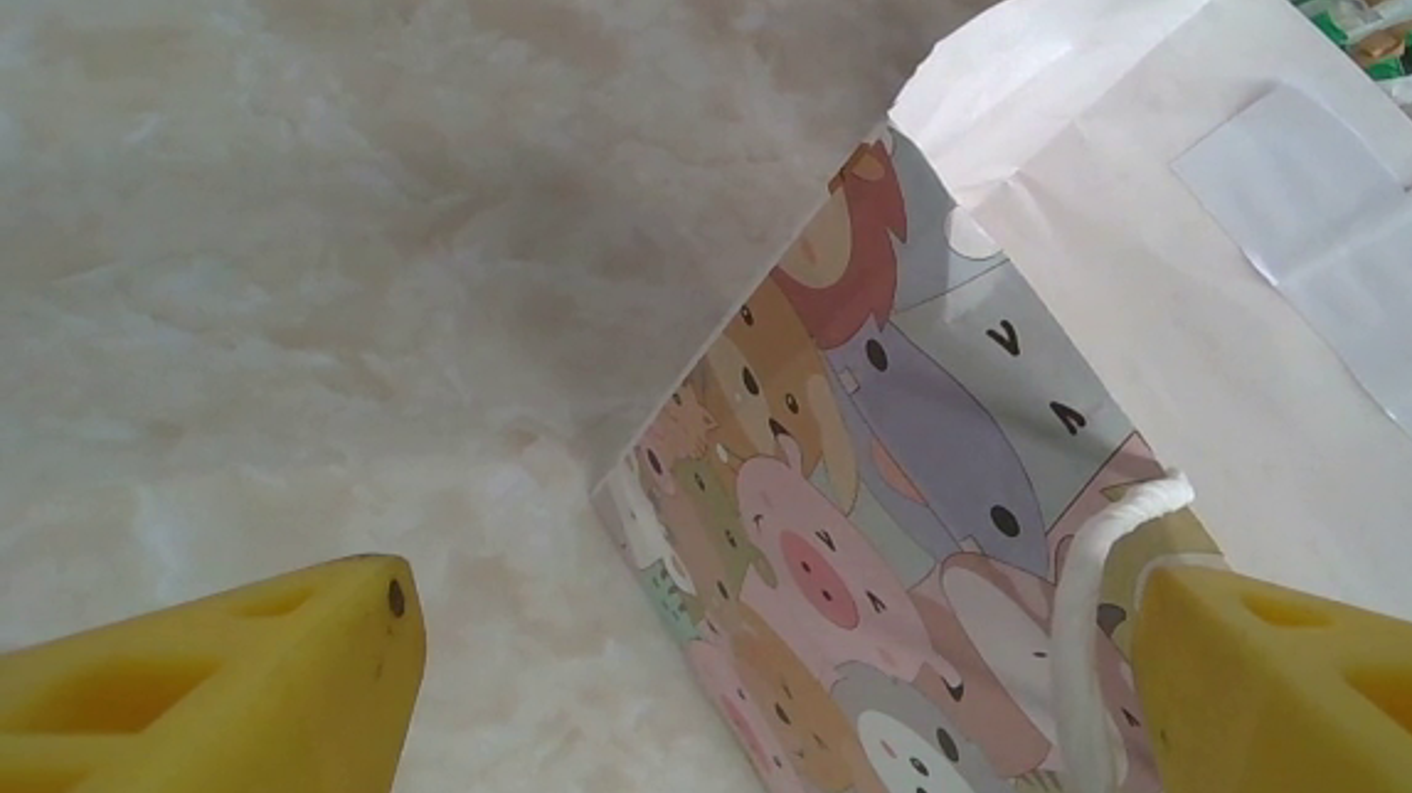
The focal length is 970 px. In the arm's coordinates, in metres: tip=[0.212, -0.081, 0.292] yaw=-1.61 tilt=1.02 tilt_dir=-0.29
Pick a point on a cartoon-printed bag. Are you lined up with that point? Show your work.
Cartoon-printed bag: at (846, 511)
Spot straight below the gripper: (456, 743)
Offset right in the picture ≈ 0.056 m
Offset up in the picture ≈ 0.040 m
Picture right, in the arm's axes = (cos(yaw), sin(yaw)) = (cos(-1.61), sin(-1.61)) = (-0.039, -0.999)
Picture up, in the arm's axes = (-sin(yaw), cos(yaw)) = (0.999, -0.039)
Move = offset right · picture right + offset up · picture up = 0.056 · (-0.039, -0.999) + 0.040 · (0.999, -0.039) = (0.038, -0.058) m
Target = tip + move = (0.212, -0.081) + (0.038, -0.058) = (0.250, -0.139) m
Distance to move = √(0.038² + (-0.058)²) = 0.069 m
Lined up (within 0.02 m)? 0.069 ≥ 0.02, so no
